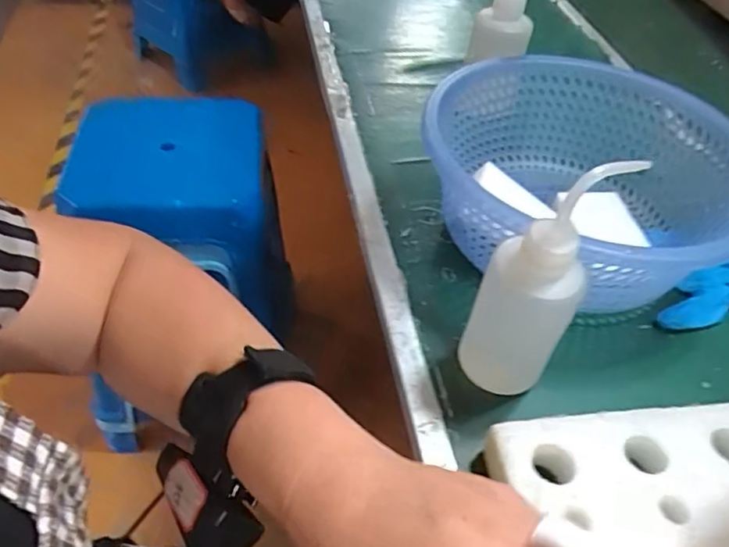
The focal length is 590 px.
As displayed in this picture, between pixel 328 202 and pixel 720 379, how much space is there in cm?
135.4

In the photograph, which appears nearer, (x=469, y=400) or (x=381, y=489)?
(x=381, y=489)

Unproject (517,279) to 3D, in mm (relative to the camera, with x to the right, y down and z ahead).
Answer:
(95, 4, 369)

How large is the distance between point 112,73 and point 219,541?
2111mm

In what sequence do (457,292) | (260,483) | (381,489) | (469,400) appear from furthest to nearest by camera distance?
(457,292) > (469,400) > (260,483) > (381,489)

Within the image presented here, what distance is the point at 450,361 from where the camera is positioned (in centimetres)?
44.2

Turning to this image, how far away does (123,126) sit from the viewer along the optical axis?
861 mm

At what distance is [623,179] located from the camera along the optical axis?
0.586 m

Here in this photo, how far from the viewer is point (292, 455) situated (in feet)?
0.861

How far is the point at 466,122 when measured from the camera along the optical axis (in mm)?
563

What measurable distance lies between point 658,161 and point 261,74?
5.058 ft

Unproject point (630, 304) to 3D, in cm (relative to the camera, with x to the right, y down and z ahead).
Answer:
(21.7, 2.5, 48.3)

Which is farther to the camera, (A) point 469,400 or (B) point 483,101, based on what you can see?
(B) point 483,101

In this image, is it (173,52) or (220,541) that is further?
(173,52)

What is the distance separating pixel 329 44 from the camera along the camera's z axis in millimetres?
749

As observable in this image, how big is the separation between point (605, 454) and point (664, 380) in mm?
119

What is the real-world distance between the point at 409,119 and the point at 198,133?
37.4cm

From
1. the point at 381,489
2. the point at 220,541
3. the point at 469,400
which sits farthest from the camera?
the point at 469,400

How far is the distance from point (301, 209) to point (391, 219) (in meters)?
1.265

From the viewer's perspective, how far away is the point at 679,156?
1.822 ft

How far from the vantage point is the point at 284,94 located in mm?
1860

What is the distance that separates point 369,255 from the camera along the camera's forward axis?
1.666 ft

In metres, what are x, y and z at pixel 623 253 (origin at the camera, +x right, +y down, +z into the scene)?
(0.170, -0.013, 0.391)
